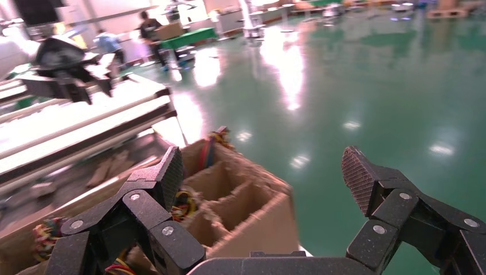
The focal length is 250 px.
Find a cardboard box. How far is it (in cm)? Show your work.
Location: (171, 31)
Endpoints: (157, 35), (181, 27)
Span in the image = √((181 - 157)² + (35 - 27)²) = 25 px
Real span ≈ 56.2 cm
Distance = focal length · real span / span in the image = 250 · 56.2 / 25 = 562.0 cm
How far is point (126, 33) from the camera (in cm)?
568.6
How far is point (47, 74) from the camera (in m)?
0.342
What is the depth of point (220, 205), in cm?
39.7
